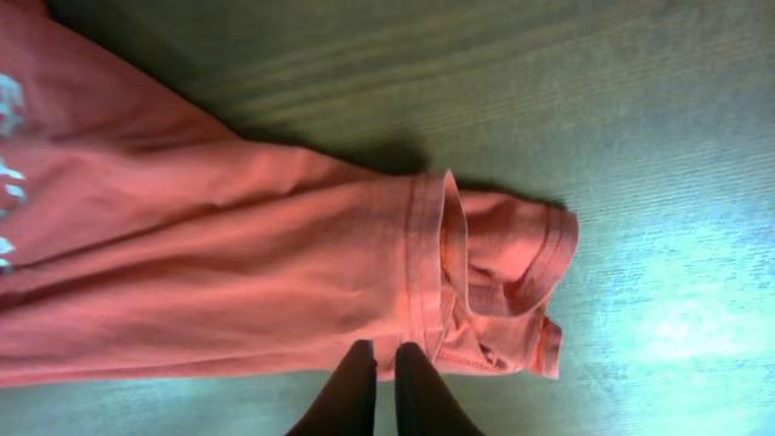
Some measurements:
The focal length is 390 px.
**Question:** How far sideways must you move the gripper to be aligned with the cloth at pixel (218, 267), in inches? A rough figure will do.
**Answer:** left by 4 in

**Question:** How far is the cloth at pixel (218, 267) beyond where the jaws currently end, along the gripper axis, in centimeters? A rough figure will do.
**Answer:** ~12 cm

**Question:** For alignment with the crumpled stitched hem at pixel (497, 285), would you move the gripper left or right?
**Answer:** right

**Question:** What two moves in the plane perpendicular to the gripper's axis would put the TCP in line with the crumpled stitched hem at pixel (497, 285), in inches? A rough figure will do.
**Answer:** right by 2 in and down by 2 in

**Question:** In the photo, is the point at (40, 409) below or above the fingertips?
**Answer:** below

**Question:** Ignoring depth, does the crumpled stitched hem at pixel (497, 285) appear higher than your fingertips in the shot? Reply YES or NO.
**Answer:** YES

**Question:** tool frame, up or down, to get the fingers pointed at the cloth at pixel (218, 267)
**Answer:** down

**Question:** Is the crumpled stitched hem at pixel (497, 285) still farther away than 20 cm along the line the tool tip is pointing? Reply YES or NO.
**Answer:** NO

